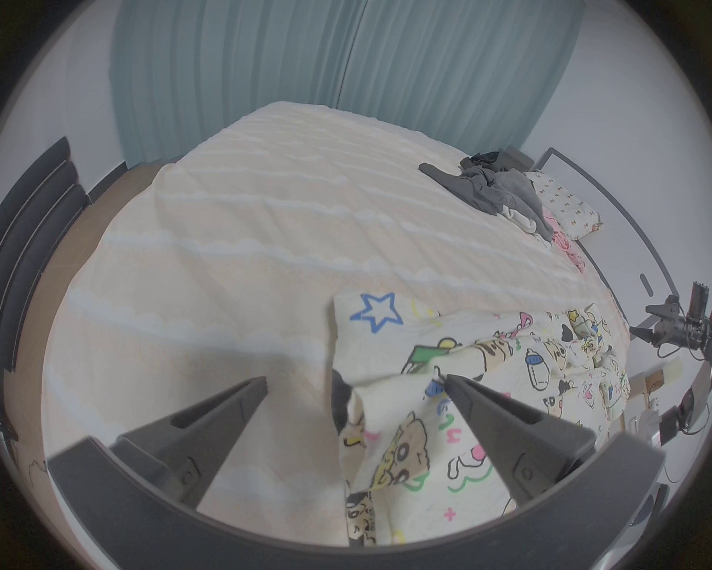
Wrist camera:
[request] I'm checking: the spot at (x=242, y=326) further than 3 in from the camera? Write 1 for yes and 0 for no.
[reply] 1
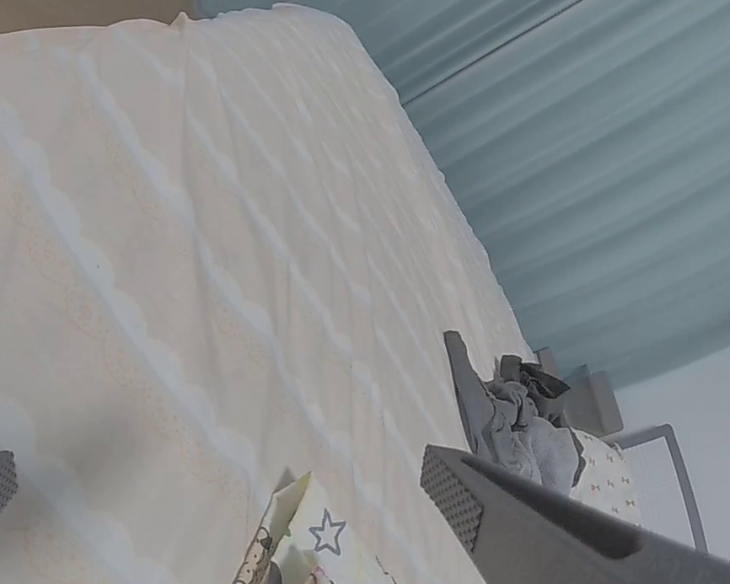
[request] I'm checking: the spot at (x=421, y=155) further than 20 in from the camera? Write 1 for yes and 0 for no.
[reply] 1
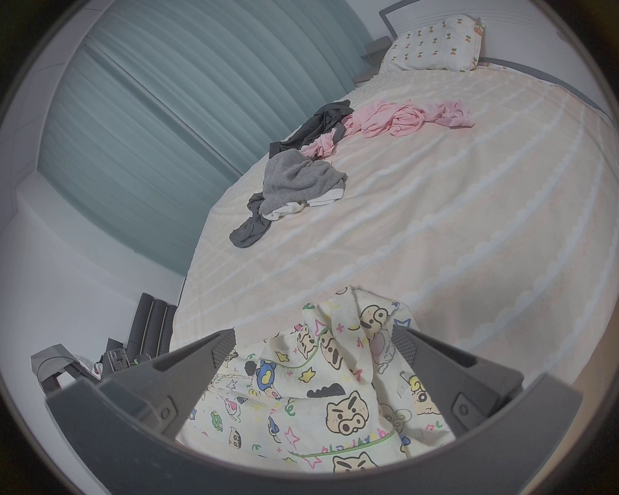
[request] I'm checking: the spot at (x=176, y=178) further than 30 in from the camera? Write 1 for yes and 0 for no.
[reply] 1
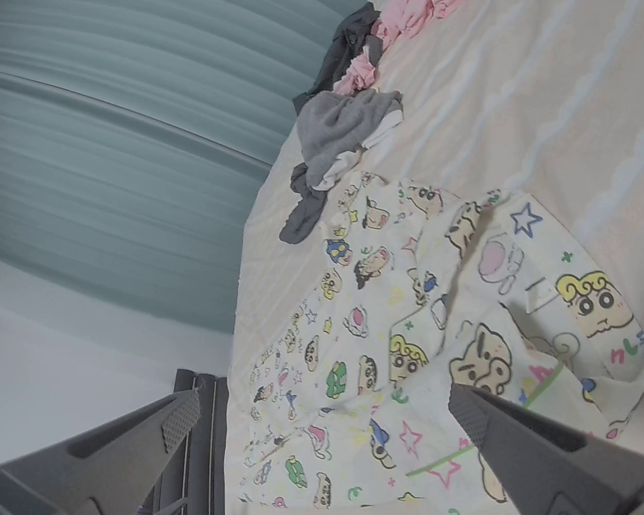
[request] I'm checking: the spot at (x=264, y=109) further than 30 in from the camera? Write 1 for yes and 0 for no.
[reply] 1
